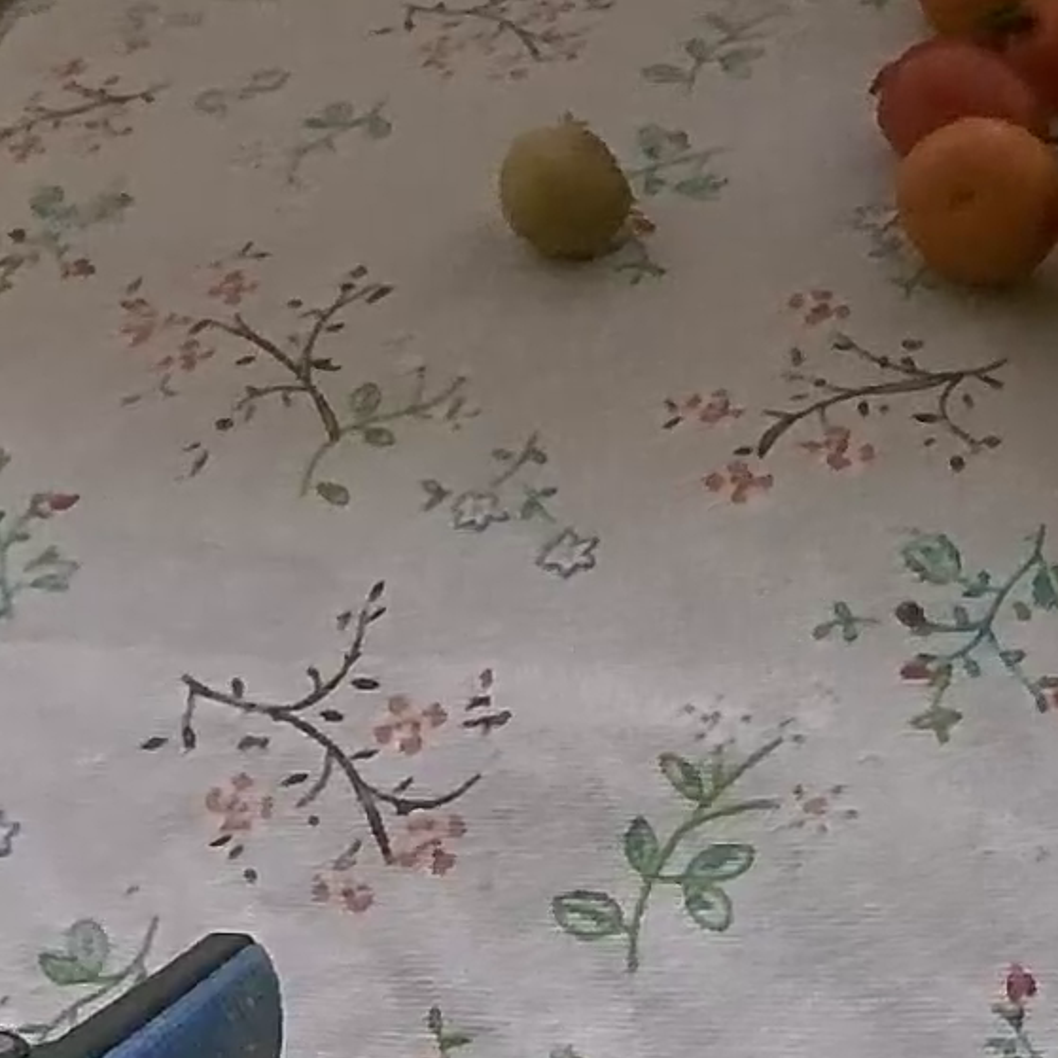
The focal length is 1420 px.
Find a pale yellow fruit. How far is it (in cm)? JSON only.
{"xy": [568, 199], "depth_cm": 25.9}
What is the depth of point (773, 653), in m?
0.219
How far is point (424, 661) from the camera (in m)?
0.218
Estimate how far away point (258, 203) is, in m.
0.286
